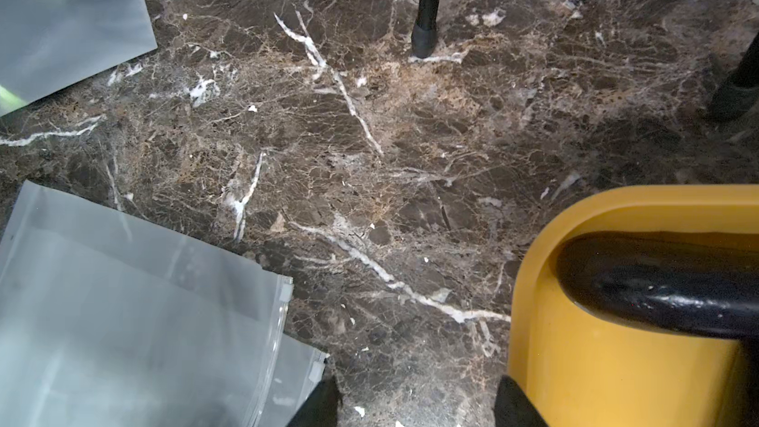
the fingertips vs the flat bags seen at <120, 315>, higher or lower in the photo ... lower
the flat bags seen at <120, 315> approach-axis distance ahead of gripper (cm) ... 13.3
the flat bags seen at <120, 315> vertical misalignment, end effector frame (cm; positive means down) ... 9.7
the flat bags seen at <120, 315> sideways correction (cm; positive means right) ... -24.7
